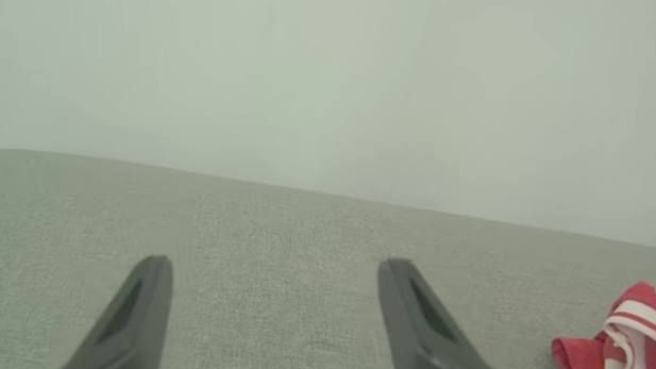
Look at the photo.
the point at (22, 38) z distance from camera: 59.8 cm.
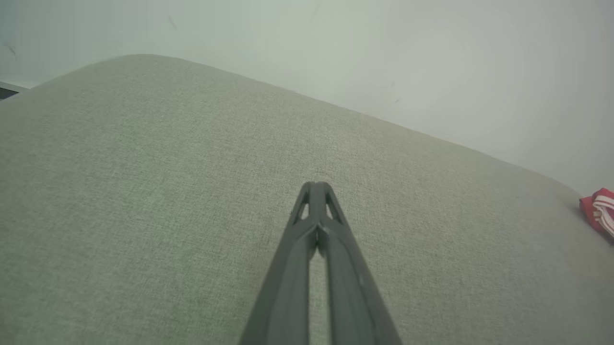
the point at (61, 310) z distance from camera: 12.0 cm.
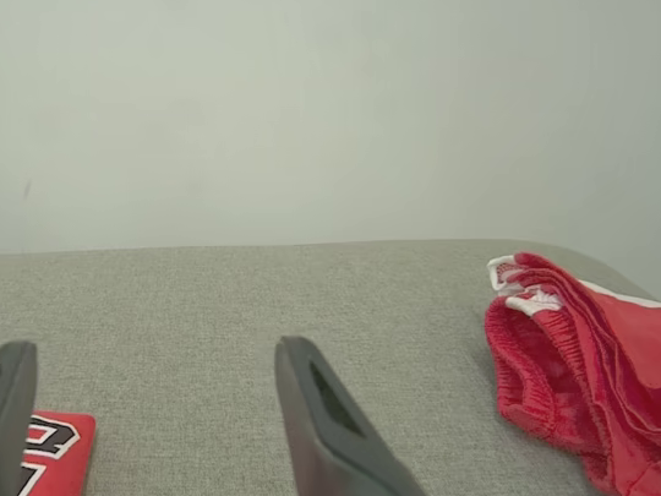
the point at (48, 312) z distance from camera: 35.2 cm.
